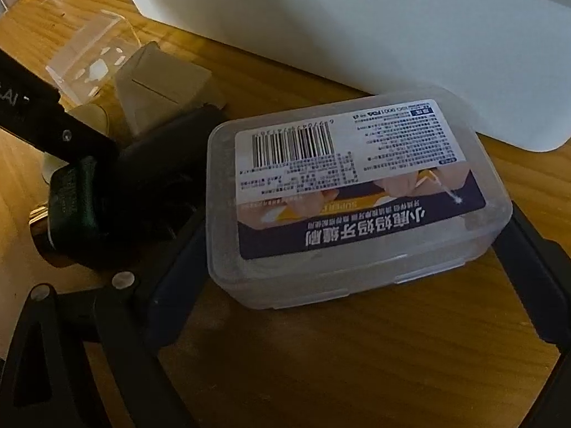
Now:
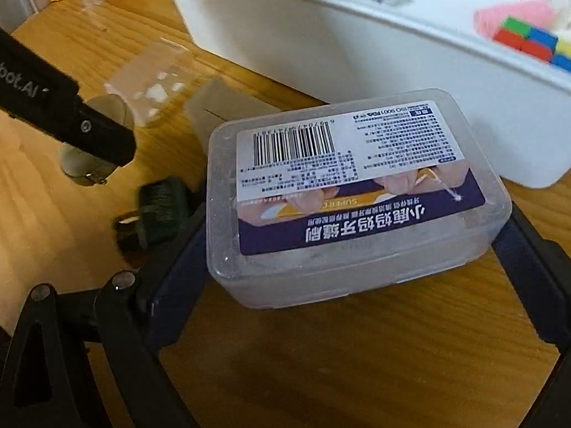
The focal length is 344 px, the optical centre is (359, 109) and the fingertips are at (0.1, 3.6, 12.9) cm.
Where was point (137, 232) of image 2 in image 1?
[47, 229]
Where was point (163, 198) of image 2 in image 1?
[69, 186]
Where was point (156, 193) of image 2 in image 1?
[63, 180]
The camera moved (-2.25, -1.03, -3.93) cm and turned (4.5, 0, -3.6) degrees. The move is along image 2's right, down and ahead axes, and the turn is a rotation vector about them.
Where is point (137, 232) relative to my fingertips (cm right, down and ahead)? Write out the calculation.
In image 1: (47, 229)
Lens distortion: too large to triangulate
Depth ≈ 11.8 cm
Right of the camera ≈ -9.6 cm
Down from the camera ≈ 5.3 cm
Offset = (right, down, depth) − fingertips = (-9.6, 5.3, 11.8) − (0.1, 3.6, 12.9) = (-9.7, 1.7, -1.1) cm
Between the fingers? no
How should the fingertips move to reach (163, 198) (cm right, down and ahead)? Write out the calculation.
In image 1: (69, 186)
Lens distortion: too large to triangulate
Depth ≈ 12.4 cm
Right of the camera ≈ -8.2 cm
Down from the camera ≈ 3.7 cm
Offset = (right, down, depth) − fingertips = (-8.2, 3.7, 12.4) − (0.1, 3.6, 12.9) = (-8.3, 0.1, -0.5) cm
Between the fingers? no
